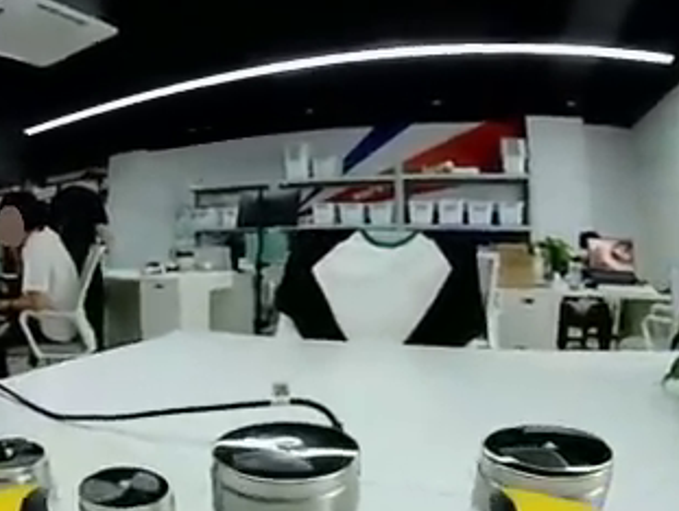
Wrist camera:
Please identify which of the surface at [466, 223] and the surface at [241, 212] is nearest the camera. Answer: I'd say the surface at [241, 212].
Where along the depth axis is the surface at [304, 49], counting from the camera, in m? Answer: Around 3.70 metres.
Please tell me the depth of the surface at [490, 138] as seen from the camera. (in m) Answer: Depth: 4.71 metres.
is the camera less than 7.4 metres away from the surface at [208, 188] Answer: yes
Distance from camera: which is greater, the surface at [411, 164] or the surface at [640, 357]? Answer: My answer is the surface at [411, 164].
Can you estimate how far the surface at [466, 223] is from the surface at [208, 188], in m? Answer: Looks like 2.86 metres.
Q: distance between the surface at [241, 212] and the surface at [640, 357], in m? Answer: Close to 3.56 metres.
